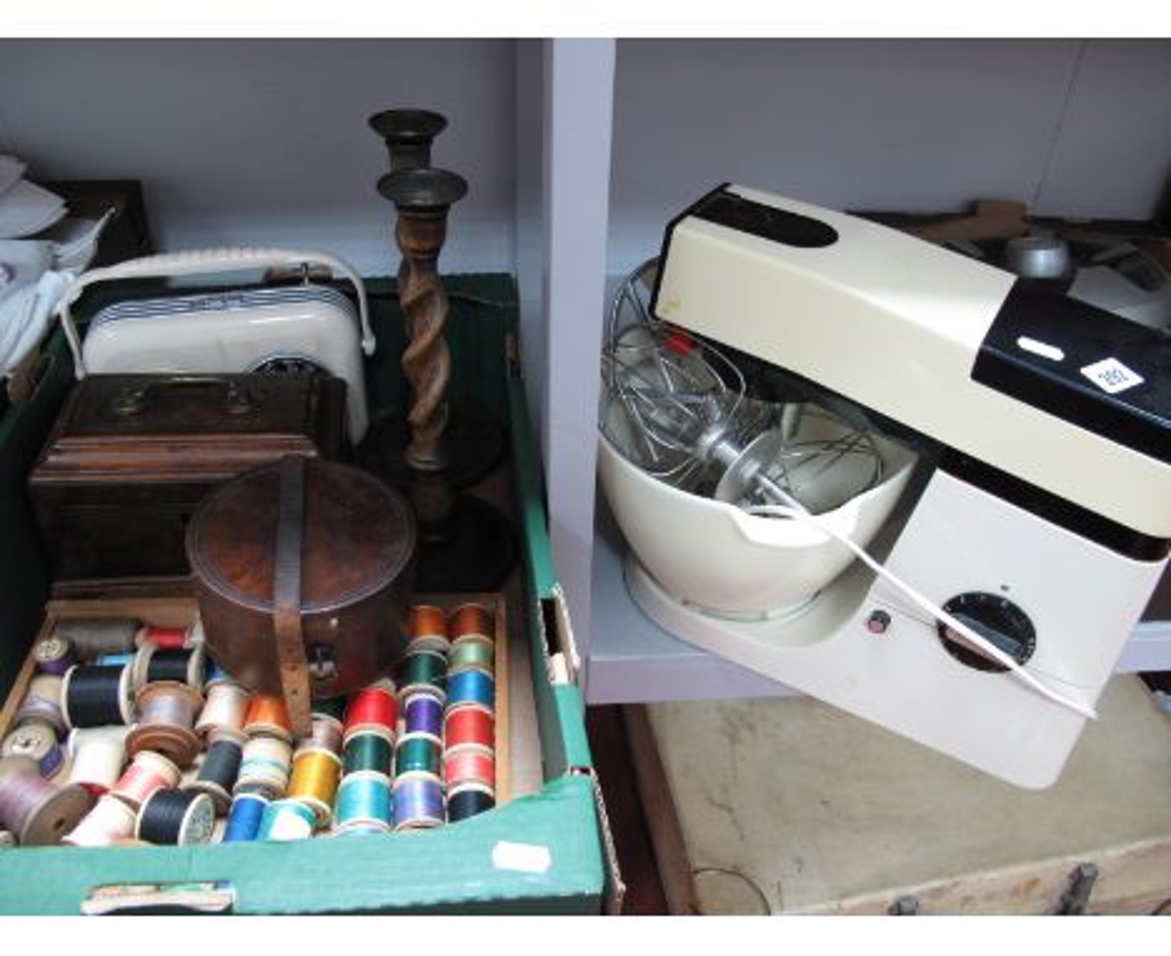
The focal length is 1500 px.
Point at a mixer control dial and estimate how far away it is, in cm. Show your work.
Pixel: (989, 629)
Edge pixels: (944, 609), (1034, 644)
Apparent span = sqrt((1034 - 944)^2 + (644 - 609)^2) = 97 px
Physical span: about 6.4 cm
Depth = focal length * physical span / apparent span = 1500 * 6.4 / 97 = 99.0 cm
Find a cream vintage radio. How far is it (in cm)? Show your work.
Pixel: (228, 324)
Edge pixels: (61, 314), (371, 334)
Apparent span = sqrt((371 - 61)^2 + (334 - 314)^2) = 311 px
Physical span: about 24.5 cm
Depth = focal length * physical span / apparent span = 1500 * 24.5 / 311 = 118.2 cm
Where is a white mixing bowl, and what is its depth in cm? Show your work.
Pixel: (741, 539)
Edge pixels: (626, 536), (876, 531)
Apparent span = sqrt((876 - 626)^2 + (536 - 531)^2) = 250 px
Physical span: about 17.1 cm
Depth = focal length * physical span / apparent span = 1500 * 17.1 / 250 = 102.6 cm
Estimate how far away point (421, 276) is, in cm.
104.9
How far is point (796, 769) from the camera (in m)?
1.437
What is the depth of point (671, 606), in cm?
113.0
